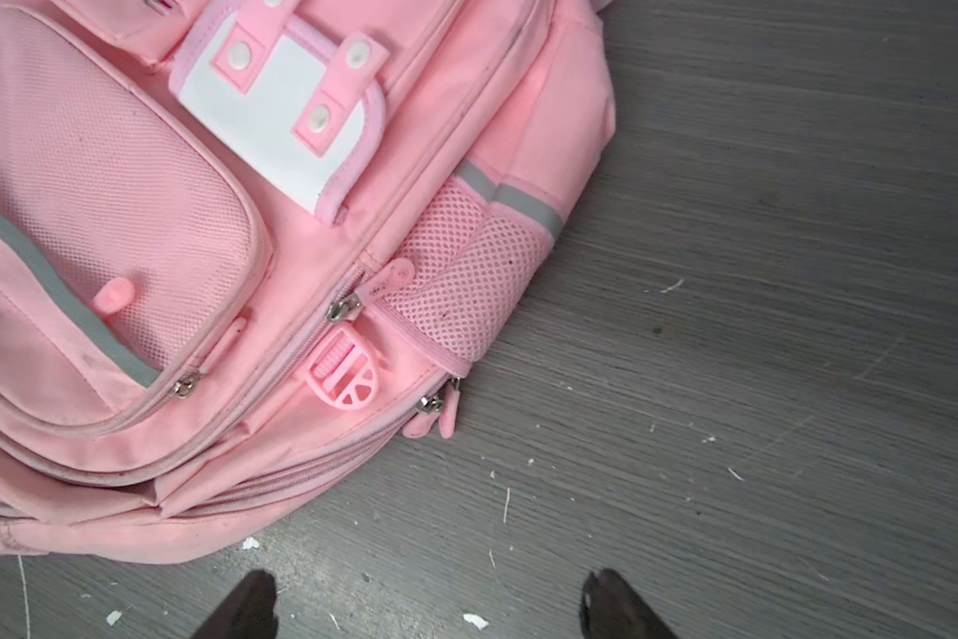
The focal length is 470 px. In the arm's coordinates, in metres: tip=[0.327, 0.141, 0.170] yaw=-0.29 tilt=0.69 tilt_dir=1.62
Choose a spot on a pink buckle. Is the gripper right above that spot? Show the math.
Pink buckle: pixel (340, 370)
Spot straight below the gripper: (512, 481)
Gap right in the image: about -0.075 m
Gap up in the image: about 0.053 m
Image right, in the arm's axes = (cos(yaw), sin(yaw)) = (cos(-0.29), sin(-0.29)) = (0.958, -0.286)
Image up, in the arm's axes = (-sin(yaw), cos(yaw)) = (0.286, 0.958)
Move = gap right * image right + gap up * image up = -0.075 * (0.958, -0.286) + 0.053 * (0.286, 0.958) = (-0.057, 0.072) m
Target = tip + move = (0.327, 0.141) + (-0.057, 0.072) = (0.270, 0.213) m
Distance to move = sqrt((-0.057)^2 + 0.072^2) = 0.092 m
Lined up (within 0.02 m)? 0.092 >= 0.02, so no
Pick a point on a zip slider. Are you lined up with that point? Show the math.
Zip slider: pixel (396, 275)
Spot straight below the gripper: (512, 481)
Gap right in the image: about -0.048 m
Gap up in the image: about 0.095 m
Image right, in the arm's axes = (cos(yaw), sin(yaw)) = (cos(-0.29), sin(-0.29)) = (0.958, -0.286)
Image up, in the arm's axes = (-sin(yaw), cos(yaw)) = (0.286, 0.958)
Move = gap right * image right + gap up * image up = -0.048 * (0.958, -0.286) + 0.095 * (0.286, 0.958) = (-0.019, 0.105) m
Target = tip + move = (0.327, 0.141) + (-0.019, 0.105) = (0.308, 0.246) m
Distance to move = sqrt((-0.019)^2 + 0.105^2) = 0.107 m
Lined up (within 0.02 m)? 0.107 >= 0.02, so no
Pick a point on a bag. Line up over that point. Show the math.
Bag: pixel (215, 162)
Spot straight below the gripper: (512, 481)
Gap right in the image: about -0.135 m
Gap up in the image: about 0.150 m
Image right, in the arm's axes = (cos(yaw), sin(yaw)) = (cos(-0.29), sin(-0.29)) = (0.958, -0.286)
Image up, in the arm's axes = (-sin(yaw), cos(yaw)) = (0.286, 0.958)
Move = gap right * image right + gap up * image up = -0.135 * (0.958, -0.286) + 0.150 * (0.286, 0.958) = (-0.086, 0.182) m
Target = tip + move = (0.327, 0.141) + (-0.086, 0.182) = (0.241, 0.323) m
Distance to move = sqrt((-0.086)^2 + 0.182^2) = 0.201 m
Lined up before the move (within 0.02 m)? 0.201 >= 0.02, so no
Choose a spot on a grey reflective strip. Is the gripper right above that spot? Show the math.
Grey reflective strip: pixel (90, 325)
Spot straight below the gripper: (512, 481)
Gap right in the image: about -0.198 m
Gap up in the image: about 0.075 m
Image right, in the arm's axes = (cos(yaw), sin(yaw)) = (cos(-0.29), sin(-0.29)) = (0.958, -0.286)
Image up, in the arm's axes = (-sin(yaw), cos(yaw)) = (0.286, 0.958)
Move = gap right * image right + gap up * image up = -0.198 * (0.958, -0.286) + 0.075 * (0.286, 0.958) = (-0.168, 0.128) m
Target = tip + move = (0.327, 0.141) + (-0.168, 0.128) = (0.159, 0.269) m
Distance to move = sqrt((-0.168)^2 + 0.128^2) = 0.211 m
Lined up (within 0.02 m)? 0.211 >= 0.02, so no
